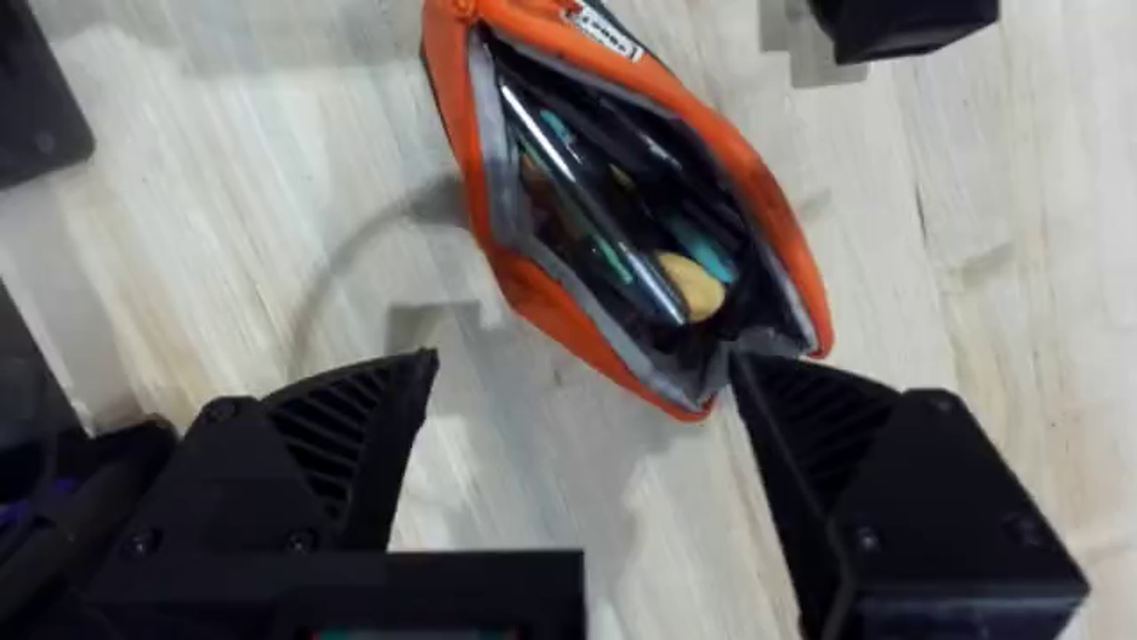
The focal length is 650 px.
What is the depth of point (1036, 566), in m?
0.103
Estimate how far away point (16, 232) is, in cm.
31.2
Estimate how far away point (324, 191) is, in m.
0.319
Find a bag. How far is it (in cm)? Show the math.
Position in the image: (532, 292)
Edge pixels: (483, 249), (733, 125)
Size in pixels = √((733 - 483)² + (249 - 125)²) = 279 px
True size ≈ 10.9 cm
Depth = focal length · true size / size in pixels = 650 · 10.9 / 279 = 25.4 cm
